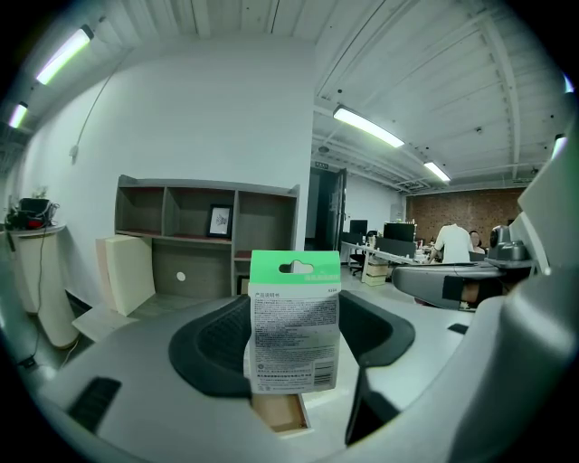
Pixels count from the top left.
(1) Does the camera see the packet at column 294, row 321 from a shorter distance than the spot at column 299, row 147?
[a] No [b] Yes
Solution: b
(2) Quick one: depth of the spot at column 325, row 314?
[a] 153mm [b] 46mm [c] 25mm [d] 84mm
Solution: d
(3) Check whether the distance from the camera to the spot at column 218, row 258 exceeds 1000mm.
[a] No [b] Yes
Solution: a
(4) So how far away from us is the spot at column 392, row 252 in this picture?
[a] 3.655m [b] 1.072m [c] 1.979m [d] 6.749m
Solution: c
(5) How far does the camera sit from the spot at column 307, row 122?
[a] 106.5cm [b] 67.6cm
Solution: b
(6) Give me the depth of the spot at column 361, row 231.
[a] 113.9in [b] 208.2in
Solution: a
